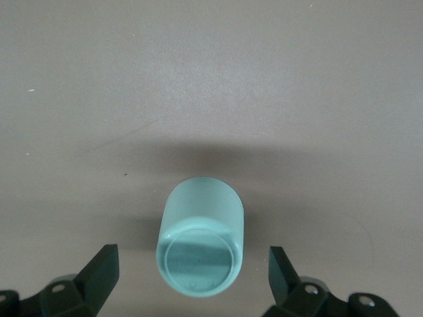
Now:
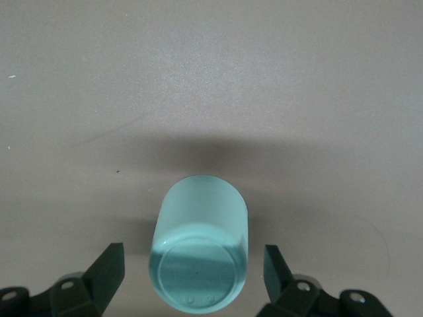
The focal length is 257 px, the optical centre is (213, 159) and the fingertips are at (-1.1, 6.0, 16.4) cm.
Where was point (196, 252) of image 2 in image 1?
[198, 242]
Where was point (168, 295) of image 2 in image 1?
[174, 281]
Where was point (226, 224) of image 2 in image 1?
[224, 218]
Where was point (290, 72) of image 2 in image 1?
[280, 84]
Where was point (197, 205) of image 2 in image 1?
[198, 202]
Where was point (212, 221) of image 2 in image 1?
[211, 216]
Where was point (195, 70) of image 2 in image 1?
[194, 83]
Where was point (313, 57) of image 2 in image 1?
[300, 70]
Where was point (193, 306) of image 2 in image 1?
[196, 290]
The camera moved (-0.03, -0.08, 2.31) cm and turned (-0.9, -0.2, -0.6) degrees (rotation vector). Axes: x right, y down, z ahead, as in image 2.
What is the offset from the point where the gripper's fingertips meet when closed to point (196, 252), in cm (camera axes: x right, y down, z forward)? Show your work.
Same point in image 1: (198, 242)
Lens distortion: small
Corrected for the turn = (198, 242) rotated by (0.9, 0.2, 0.6) degrees = (198, 237)
Shift in y = 237 - 252 = -15 px
Pixels from centre = 237 - 159 = 78 px
Depth = (focal length * move down - pixels from centre * move ahead) / shift = (257 * (-0.08) - 78 * 2.31) / (-15) = (-20.56 - 180.18) / (-15) = -200.74 / (-15) = 13.4 cm
Right of the camera = (x - centre x) * depth / focal length = (196 - 213) * 13.4 / 257 = -0.9 cm
Down from the camera = (y - centre y) * depth / focal length = (252 - 159) * 13.4 / 257 = 4.8 cm
Offset = (right, down, depth) - fingertips = (-0.9, 4.8, 13.4) - (-1.1, 6.0, 16.4) = (0.2, -1.2, -3.0) cm
Between the fingers? maybe
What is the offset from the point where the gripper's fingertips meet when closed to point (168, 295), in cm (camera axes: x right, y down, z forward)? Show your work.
Same point in image 1: (174, 281)
Lens distortion: small
Corrected for the turn = (174, 281) rotated by (0.9, 0.2, 0.6) degrees = (174, 276)
Shift in y = 276 - 295 = -19 px
Pixels from centre = 276 - 159 = 117 px
Depth = (focal length * move down - pixels from centre * move ahead) / shift = (257 * (-0.08) - 117 * 2.31) / (-19) = (-20.56 - 270.27) / (-19) = -290.83 / (-19) = 15.3 cm
Right of the camera = (x - centre x) * depth / focal length = (168 - 213) * 15.3 / 257 = -2.7 cm
Down from the camera = (y - centre y) * depth / focal length = (295 - 159) * 15.3 / 257 = 8.1 cm
Offset = (right, down, depth) - fingertips = (-2.7, 8.1, 15.3) - (-1.1, 6.0, 16.4) = (-1.6, 2.1, -1.1) cm
Between the fingers? no
